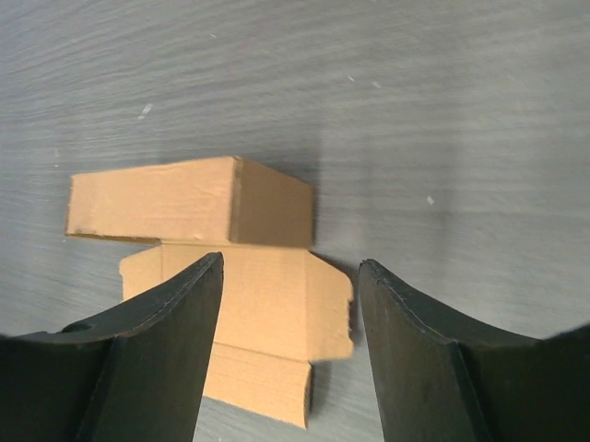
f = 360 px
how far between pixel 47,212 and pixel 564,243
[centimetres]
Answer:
about 57.3 centimetres
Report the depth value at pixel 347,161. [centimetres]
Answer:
about 26.8 centimetres
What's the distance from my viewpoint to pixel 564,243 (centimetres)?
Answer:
about 20.1 centimetres
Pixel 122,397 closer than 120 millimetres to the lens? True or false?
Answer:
true
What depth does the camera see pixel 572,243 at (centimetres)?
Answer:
about 19.9 centimetres
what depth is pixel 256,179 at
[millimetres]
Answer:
about 219 millimetres
